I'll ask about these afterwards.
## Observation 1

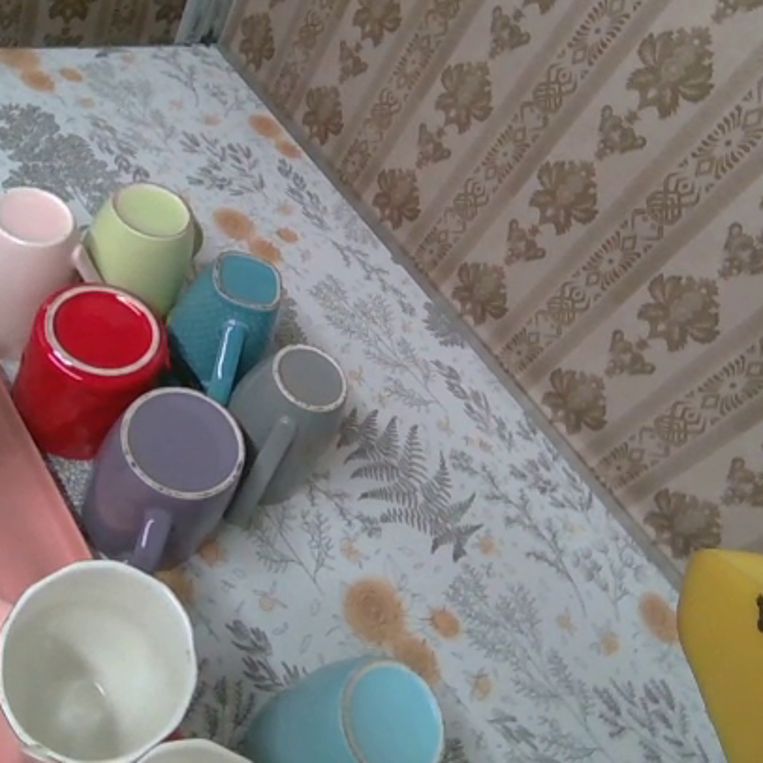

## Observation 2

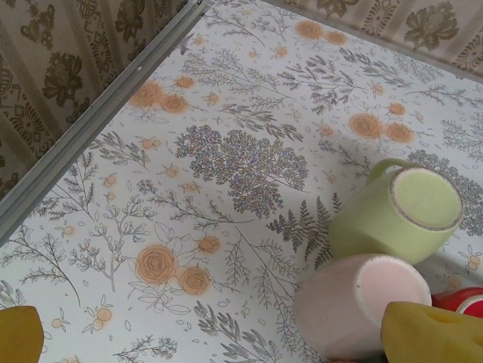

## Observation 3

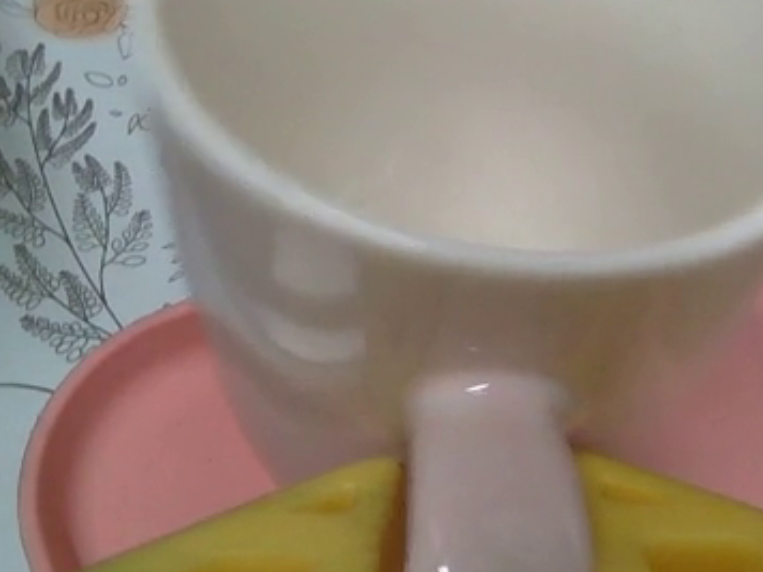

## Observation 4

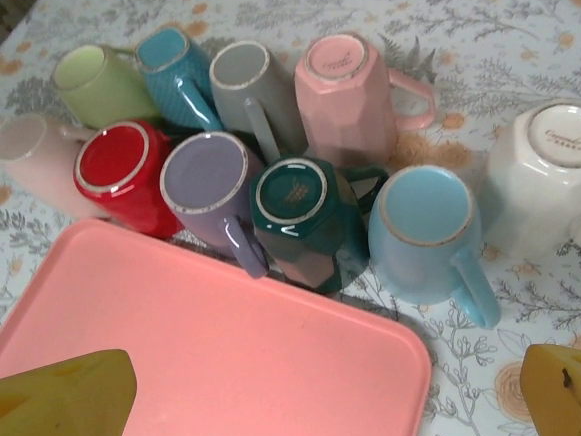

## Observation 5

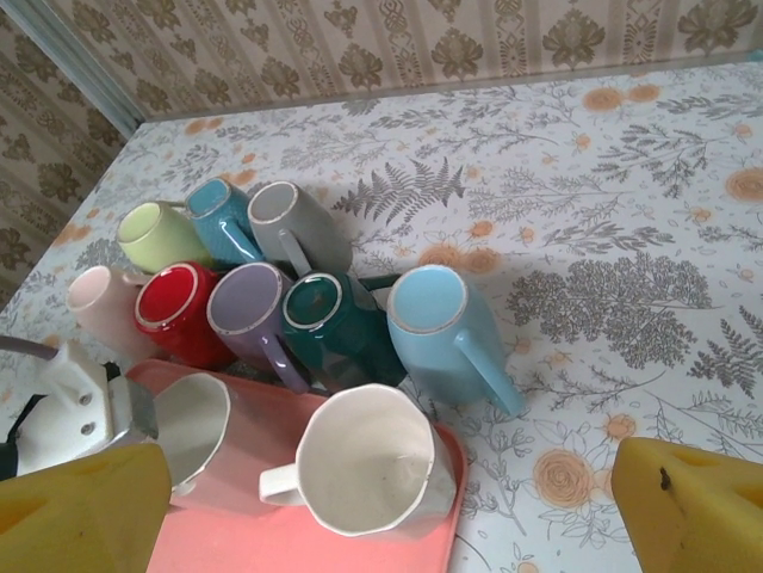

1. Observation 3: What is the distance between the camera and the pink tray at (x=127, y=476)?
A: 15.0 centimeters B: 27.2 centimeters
A
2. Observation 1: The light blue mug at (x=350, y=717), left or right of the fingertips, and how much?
2.0 centimeters right.
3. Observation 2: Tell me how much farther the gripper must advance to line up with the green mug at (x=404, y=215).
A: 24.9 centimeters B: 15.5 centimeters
B
